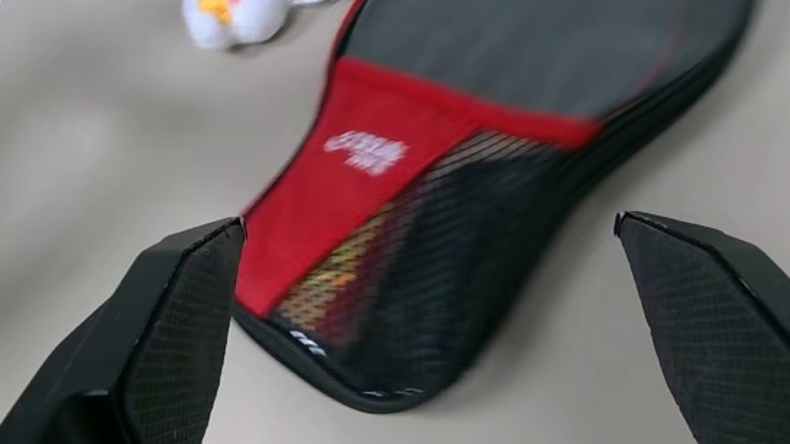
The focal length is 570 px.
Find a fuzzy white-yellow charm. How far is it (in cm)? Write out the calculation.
Position in the image: (236, 3)
Edges: (182, 10), (286, 5)
Apparent size = √((286 - 182)² + (10 - 5)²) = 104 px
Physical size ≈ 6.2 cm
Depth = focal length × physical size / apparent size = 570 × 6.2 / 104 = 34.0 cm
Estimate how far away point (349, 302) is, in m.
0.206
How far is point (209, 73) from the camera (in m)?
0.356
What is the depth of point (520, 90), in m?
0.219
